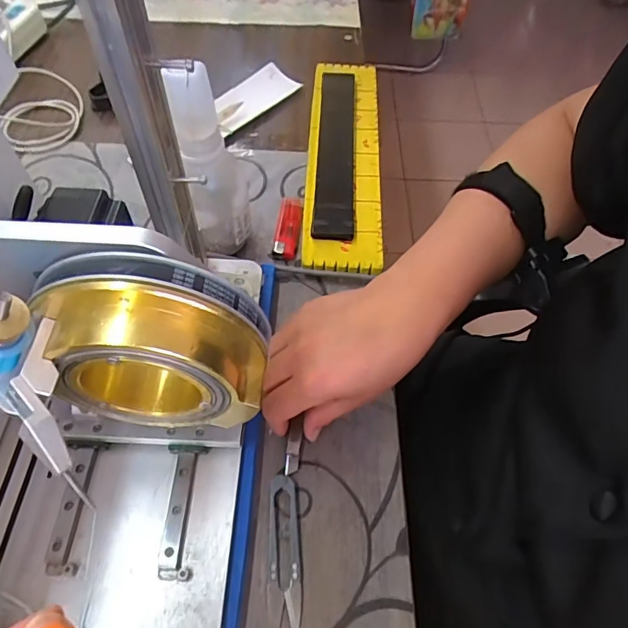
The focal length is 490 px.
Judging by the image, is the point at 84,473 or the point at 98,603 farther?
the point at 84,473

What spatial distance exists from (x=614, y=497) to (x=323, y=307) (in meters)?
0.201

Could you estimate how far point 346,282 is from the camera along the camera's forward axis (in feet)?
1.520

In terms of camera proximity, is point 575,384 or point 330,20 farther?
point 330,20

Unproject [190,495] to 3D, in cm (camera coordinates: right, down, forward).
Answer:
(-8.5, 12.5, 33.3)

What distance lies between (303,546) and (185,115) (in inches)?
12.70

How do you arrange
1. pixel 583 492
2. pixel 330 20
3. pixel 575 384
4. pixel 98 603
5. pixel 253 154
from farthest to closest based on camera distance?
pixel 330 20 → pixel 253 154 → pixel 98 603 → pixel 575 384 → pixel 583 492

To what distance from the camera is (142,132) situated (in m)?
0.294

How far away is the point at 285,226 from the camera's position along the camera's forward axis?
1.623ft

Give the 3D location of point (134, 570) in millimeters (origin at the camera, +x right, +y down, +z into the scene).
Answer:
(-115, 164, 311)

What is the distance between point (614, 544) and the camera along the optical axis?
19.0cm

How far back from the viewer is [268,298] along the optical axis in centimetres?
43.4

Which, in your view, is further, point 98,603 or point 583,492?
point 98,603

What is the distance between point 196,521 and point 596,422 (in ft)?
0.815

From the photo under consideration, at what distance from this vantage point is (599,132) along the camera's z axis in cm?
30.9

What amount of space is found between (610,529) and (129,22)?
0.323 meters

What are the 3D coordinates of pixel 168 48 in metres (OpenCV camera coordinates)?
(-0.225, -0.410, 0.750)

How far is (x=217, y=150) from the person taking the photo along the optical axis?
0.394 m

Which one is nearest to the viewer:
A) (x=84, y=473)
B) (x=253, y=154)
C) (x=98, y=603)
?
(x=98, y=603)

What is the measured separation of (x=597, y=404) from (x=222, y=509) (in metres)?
0.240

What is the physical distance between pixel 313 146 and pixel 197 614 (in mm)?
455

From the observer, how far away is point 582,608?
0.658 ft

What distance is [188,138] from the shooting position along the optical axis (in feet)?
1.232
